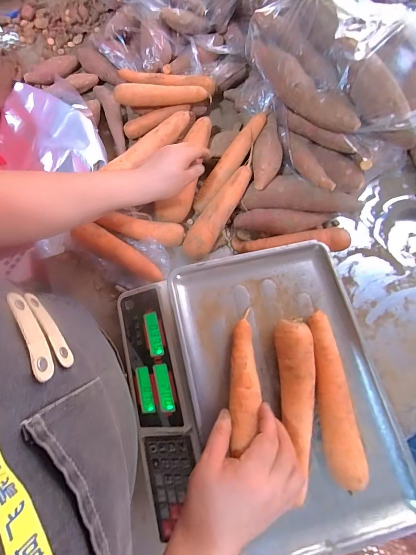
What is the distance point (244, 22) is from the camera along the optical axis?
0.579 m

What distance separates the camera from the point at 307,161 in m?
0.517

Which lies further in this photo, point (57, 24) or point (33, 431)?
point (57, 24)

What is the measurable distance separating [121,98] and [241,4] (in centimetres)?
33.6

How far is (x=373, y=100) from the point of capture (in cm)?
43.3

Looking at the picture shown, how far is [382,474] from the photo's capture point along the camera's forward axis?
0.453 metres

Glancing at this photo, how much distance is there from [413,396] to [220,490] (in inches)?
15.20

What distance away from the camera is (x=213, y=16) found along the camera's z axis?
52.3cm

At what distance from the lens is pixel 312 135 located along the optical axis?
0.517 m

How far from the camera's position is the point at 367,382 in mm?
460

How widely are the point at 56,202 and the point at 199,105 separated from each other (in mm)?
378

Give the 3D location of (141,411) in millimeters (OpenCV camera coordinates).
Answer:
(-101, 177, 471)

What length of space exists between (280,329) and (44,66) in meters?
0.660

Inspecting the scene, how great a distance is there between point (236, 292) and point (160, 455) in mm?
240

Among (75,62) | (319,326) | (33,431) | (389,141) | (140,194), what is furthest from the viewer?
(75,62)

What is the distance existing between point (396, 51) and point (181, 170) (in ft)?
1.391

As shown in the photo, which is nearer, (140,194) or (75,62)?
(140,194)

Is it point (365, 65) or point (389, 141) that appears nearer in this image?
point (365, 65)

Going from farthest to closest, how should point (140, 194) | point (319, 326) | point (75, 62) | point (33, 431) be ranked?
point (75, 62) → point (319, 326) → point (140, 194) → point (33, 431)

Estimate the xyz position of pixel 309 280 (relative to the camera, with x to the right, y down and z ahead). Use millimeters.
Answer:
(139, -6, 471)

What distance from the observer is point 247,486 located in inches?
13.28

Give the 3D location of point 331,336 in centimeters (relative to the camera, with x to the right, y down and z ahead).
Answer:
(14.8, 6.3, 43.2)

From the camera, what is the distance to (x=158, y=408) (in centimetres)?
46.2
